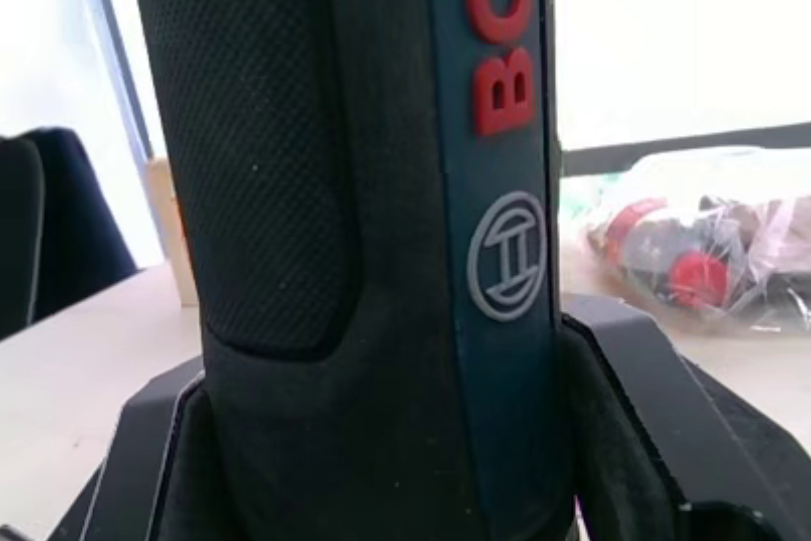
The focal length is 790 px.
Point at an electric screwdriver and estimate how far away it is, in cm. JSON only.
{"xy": [347, 3], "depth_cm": 5.7}
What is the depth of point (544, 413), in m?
0.075
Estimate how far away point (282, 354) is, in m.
0.068
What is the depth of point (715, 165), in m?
0.556
